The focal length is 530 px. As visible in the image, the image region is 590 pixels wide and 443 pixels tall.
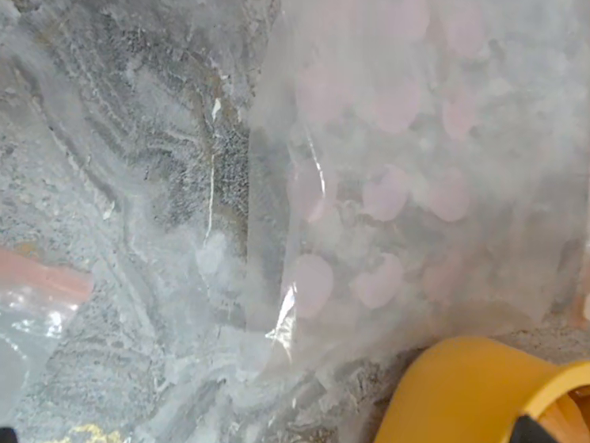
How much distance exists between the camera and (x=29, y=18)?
158 millimetres

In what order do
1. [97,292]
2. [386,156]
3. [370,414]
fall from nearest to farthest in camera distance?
[97,292], [386,156], [370,414]

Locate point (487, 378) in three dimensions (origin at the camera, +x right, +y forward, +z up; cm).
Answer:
(7.4, 22.3, -5.5)

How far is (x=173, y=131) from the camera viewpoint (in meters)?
0.19

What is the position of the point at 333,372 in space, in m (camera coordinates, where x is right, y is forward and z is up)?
(0.016, 0.246, -0.060)

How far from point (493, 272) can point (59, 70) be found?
0.741ft

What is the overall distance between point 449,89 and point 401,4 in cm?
4.6

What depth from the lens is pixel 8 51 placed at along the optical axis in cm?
15.7

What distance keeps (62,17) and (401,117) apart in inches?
5.75

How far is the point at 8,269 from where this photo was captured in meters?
0.17

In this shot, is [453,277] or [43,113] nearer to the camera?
[43,113]

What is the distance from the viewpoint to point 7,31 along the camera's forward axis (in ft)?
0.51

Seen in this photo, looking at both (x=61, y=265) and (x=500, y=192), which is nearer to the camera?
(x=61, y=265)

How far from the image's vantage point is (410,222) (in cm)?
25.2

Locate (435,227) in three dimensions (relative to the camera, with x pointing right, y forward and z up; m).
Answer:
(0.066, 0.261, -0.001)

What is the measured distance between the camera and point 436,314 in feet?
0.89

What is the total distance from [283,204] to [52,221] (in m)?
0.09

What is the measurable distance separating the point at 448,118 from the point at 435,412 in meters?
0.12

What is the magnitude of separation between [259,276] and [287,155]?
47mm

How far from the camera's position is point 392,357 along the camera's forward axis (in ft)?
0.86

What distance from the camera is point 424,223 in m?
0.26

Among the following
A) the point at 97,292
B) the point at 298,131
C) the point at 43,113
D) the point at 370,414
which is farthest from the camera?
the point at 370,414

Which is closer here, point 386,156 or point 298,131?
point 298,131
